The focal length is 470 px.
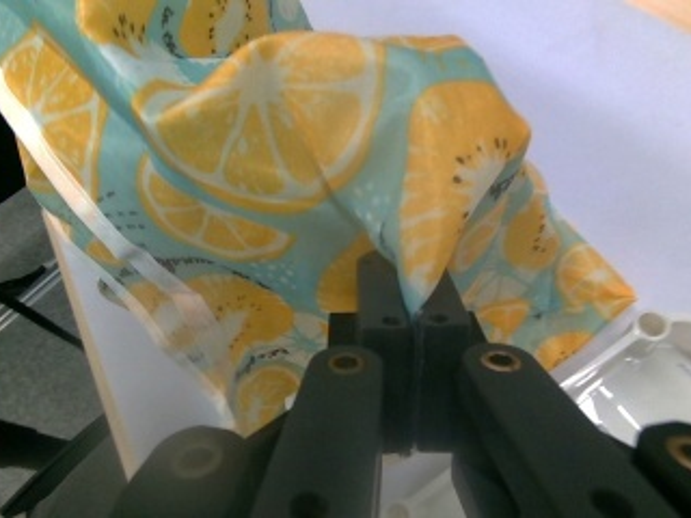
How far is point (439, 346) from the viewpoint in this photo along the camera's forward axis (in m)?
0.080

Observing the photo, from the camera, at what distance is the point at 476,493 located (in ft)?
0.221

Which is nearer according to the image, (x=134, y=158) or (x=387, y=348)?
(x=387, y=348)

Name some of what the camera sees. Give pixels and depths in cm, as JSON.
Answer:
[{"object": "fabric", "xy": [255, 139], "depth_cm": 10.4}]

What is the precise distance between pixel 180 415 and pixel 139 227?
0.255 m

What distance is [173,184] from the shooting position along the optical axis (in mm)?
116

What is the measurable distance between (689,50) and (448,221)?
1.139 ft

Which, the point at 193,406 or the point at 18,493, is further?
the point at 18,493

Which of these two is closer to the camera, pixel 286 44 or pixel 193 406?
pixel 286 44

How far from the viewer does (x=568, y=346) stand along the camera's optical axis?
25.8 cm

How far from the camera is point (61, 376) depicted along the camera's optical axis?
1.261 metres

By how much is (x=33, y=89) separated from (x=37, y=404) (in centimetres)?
142.1

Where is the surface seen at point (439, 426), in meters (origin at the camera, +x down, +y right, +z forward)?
(0.030, 0.017, 0.083)

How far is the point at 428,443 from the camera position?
0.085 metres

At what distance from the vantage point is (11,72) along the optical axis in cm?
11.9

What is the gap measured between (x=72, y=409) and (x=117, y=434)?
1.026 metres

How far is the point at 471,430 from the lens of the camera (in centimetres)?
7.2

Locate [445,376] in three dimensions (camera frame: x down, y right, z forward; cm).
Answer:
(2.1, 1.8, 8.1)
